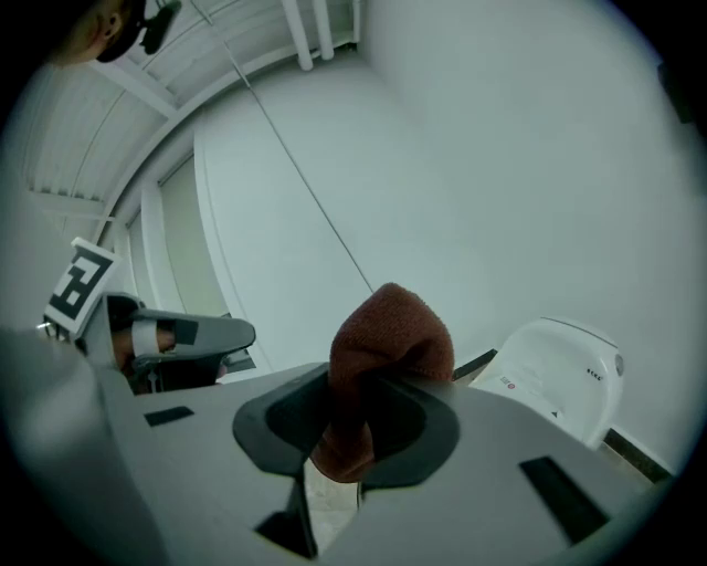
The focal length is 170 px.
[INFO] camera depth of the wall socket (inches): no wall socket visible
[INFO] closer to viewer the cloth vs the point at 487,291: cloth
